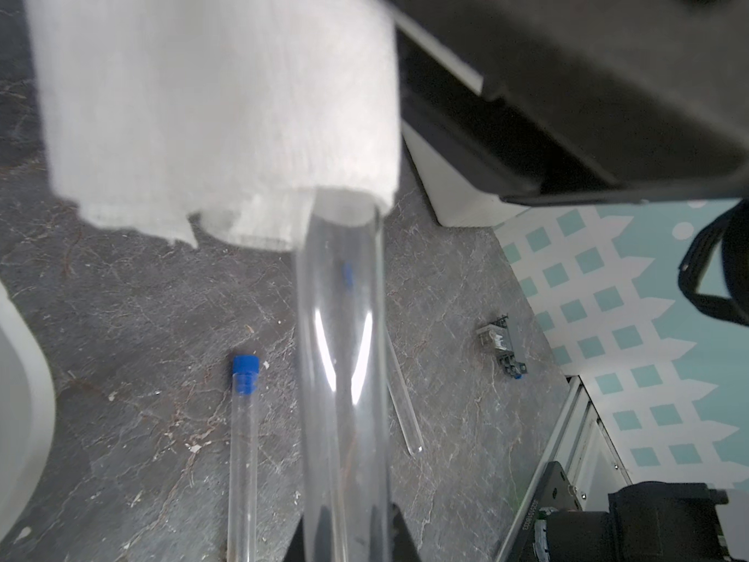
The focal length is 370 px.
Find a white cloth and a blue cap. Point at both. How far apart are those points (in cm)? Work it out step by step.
White cloth: at (217, 107), depth: about 5.1 cm
Blue cap: at (246, 363), depth: about 22.4 cm
Gap in the image plane: about 6.9 cm
Depth gap = 22.4 - 5.1 = 17.3 cm
Straight-line distance = sqrt(gap in the image plane^2 + depth gap^2) = sqrt(6.9^2 + 17.3^2) = 18.6 cm
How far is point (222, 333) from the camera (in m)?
0.228
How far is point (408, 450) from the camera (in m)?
0.298
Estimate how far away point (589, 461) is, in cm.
51.6
